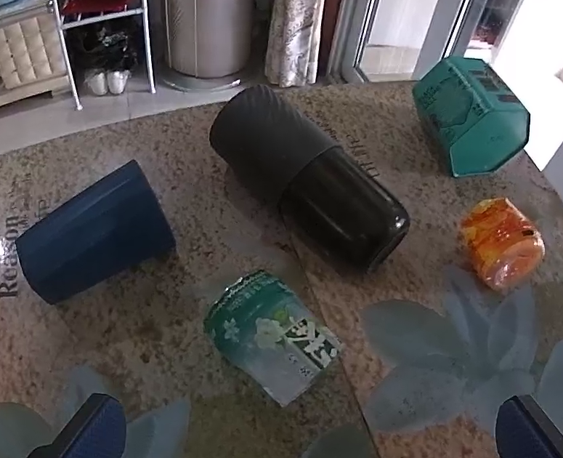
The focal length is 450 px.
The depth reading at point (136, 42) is 153 centimeters.
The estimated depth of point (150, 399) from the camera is 29 centimeters.
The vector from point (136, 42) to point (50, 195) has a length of 136 centimeters.
